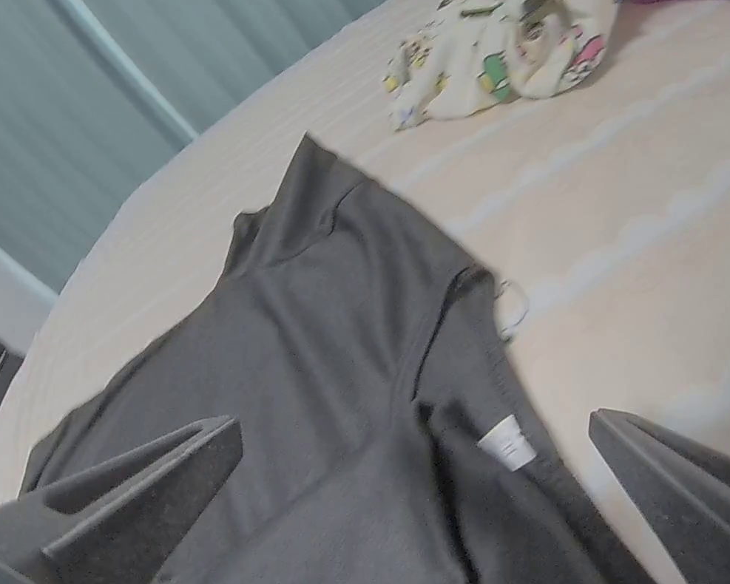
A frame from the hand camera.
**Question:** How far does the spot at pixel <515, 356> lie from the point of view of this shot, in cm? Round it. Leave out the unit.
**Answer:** 16

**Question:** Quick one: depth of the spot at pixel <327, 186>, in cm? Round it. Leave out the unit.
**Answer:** 31

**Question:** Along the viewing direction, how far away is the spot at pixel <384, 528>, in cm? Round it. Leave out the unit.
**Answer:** 14

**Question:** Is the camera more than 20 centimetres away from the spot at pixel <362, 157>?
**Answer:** Yes.

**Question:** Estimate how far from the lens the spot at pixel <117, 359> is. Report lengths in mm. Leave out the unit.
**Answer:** 430

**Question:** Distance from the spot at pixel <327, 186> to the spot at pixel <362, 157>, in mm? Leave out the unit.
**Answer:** 65

